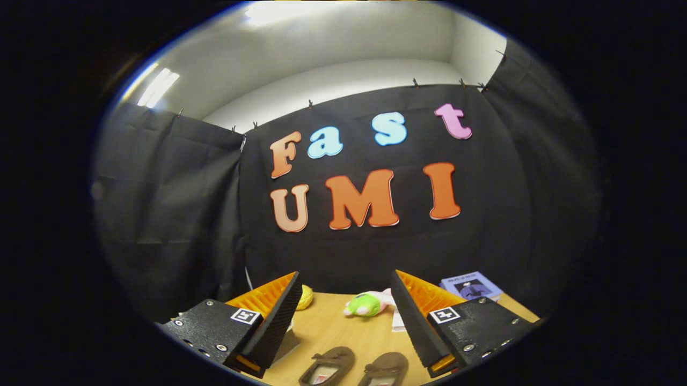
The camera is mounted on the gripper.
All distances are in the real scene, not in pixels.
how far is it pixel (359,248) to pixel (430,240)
about 14.4 inches
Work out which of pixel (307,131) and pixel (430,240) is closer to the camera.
pixel (430,240)
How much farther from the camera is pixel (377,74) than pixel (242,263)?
about 7.3 inches
